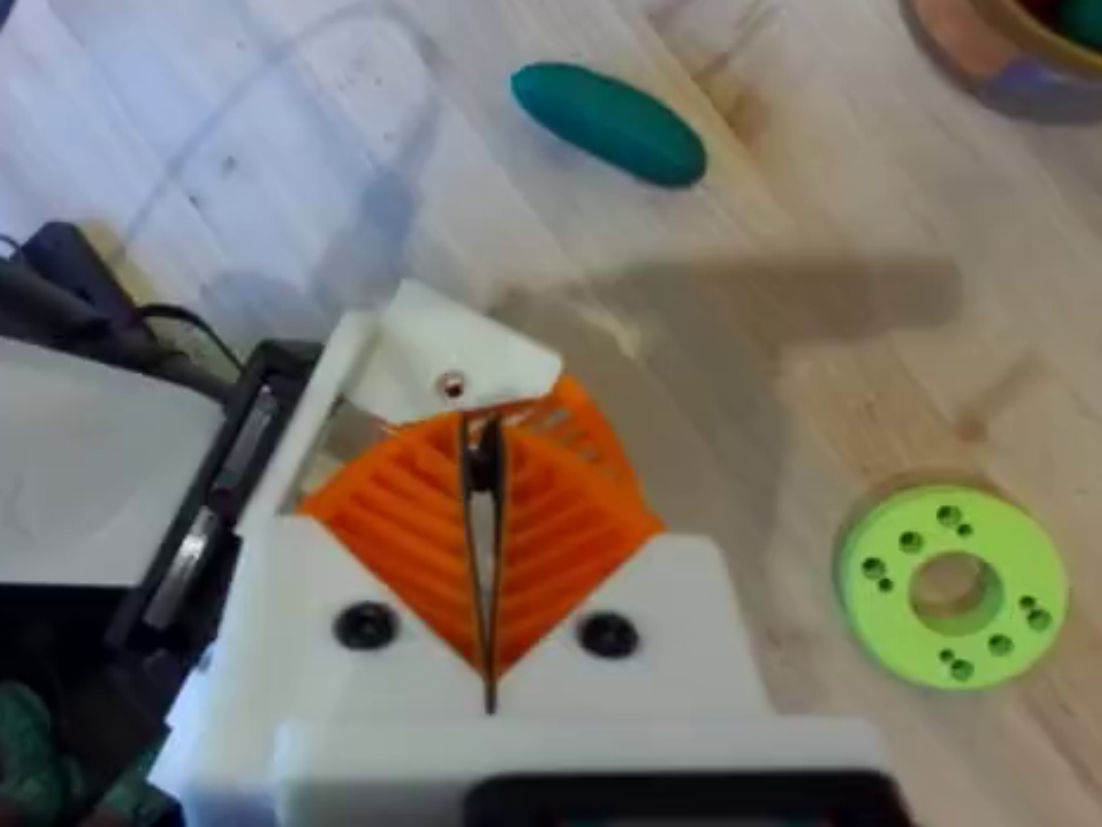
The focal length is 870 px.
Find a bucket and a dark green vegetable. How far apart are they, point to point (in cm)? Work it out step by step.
Bucket: at (1044, 34), depth: about 27.3 cm
Dark green vegetable: at (606, 119), depth: about 36.6 cm
Difference across the image: about 12.5 cm
Depth difference = 36.6 - 27.3 = 9.3 cm
Total distance = sqrt(difference across the image^2 + depth difference^2) = sqrt(12.5^2 + 9.3^2) = 15.6 cm
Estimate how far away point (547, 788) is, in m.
0.098
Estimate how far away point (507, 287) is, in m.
0.414
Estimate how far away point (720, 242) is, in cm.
39.3
